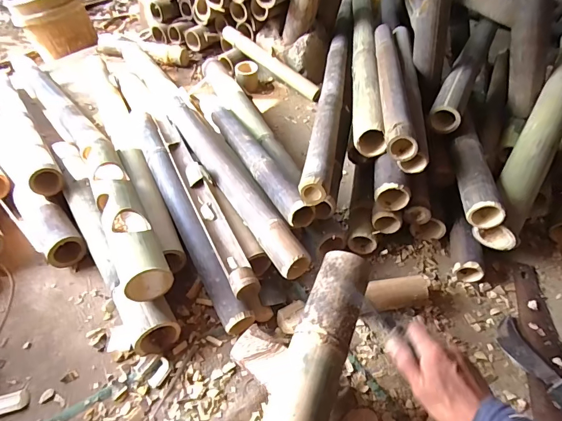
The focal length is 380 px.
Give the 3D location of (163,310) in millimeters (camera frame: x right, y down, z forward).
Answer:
(-202, 172, 648)

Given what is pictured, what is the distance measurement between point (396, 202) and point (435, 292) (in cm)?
19.4

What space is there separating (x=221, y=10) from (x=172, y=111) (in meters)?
0.50

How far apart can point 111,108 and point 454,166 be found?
963 mm

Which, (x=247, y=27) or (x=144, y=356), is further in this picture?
(x=247, y=27)

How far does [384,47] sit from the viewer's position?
0.94m

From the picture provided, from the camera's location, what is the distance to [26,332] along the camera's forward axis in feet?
2.24

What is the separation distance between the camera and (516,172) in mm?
742

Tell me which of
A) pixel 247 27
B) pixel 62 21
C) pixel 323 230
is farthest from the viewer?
pixel 62 21

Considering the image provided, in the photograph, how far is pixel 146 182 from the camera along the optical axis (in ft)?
2.78

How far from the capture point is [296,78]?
1.25m

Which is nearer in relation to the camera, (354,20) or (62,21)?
(354,20)

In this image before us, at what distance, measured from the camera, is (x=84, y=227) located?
785mm

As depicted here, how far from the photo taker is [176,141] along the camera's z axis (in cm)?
91.6

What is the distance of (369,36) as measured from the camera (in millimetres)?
1103

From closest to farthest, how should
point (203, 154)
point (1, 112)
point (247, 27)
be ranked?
point (203, 154), point (1, 112), point (247, 27)

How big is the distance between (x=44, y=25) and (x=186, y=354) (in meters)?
1.53

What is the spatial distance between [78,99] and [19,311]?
79.1 cm

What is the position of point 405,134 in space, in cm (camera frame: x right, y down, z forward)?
(21.1, -13.0, 63.7)

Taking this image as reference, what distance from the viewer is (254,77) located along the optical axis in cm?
126.5

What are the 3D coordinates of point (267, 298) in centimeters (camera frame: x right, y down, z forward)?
(-2.6, 16.6, 70.9)

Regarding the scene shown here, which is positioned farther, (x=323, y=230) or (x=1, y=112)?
(x=1, y=112)

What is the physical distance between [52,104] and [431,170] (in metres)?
1.07
